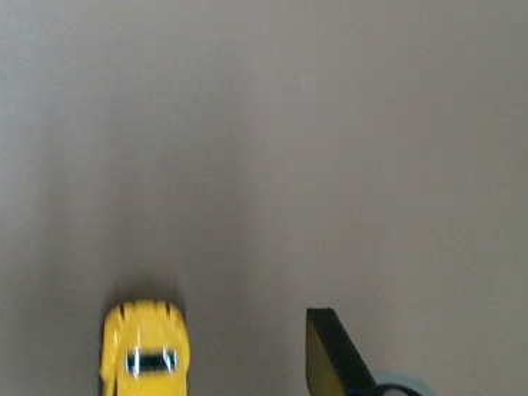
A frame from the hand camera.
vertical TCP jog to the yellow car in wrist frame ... down 0.07 m
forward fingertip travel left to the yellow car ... 0.10 m
